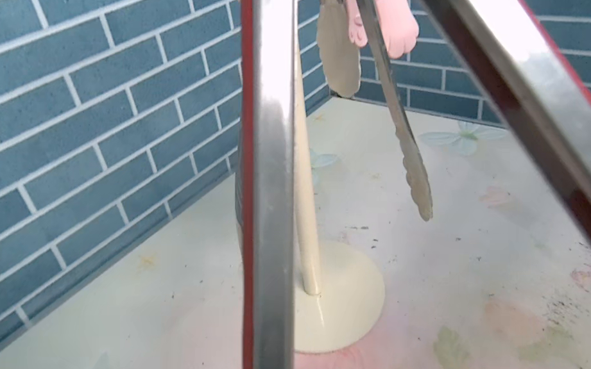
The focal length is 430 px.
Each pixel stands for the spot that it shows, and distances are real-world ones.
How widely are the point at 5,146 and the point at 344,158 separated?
0.42 meters

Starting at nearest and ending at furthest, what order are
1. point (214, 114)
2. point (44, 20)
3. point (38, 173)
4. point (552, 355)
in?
point (552, 355)
point (44, 20)
point (38, 173)
point (214, 114)

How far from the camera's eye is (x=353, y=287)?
0.44 metres

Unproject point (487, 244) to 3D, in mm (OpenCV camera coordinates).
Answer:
(202, 60, 474)

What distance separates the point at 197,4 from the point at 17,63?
0.24m

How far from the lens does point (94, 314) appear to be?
45.8 cm

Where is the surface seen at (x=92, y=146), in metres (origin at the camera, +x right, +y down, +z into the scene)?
(-0.244, -0.042, 0.497)

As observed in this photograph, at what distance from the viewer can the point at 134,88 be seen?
51.9 centimetres

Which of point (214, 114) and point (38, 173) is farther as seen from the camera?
point (214, 114)

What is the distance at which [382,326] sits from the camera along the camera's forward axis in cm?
40.9

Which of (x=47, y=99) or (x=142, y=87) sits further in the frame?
(x=142, y=87)

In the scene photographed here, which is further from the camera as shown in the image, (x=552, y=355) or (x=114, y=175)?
(x=114, y=175)

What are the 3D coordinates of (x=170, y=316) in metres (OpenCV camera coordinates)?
(-0.133, 0.129, 0.446)

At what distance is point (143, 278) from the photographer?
492 mm

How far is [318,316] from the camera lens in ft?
1.38

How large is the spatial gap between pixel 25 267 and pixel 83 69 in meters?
0.22

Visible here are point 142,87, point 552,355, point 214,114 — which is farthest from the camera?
point 214,114

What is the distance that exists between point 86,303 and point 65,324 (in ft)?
0.09

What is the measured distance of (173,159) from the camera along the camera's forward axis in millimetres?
598

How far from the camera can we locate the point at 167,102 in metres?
0.56

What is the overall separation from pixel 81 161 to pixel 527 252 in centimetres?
49.9

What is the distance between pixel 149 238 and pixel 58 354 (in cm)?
16.4

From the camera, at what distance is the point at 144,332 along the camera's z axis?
433mm
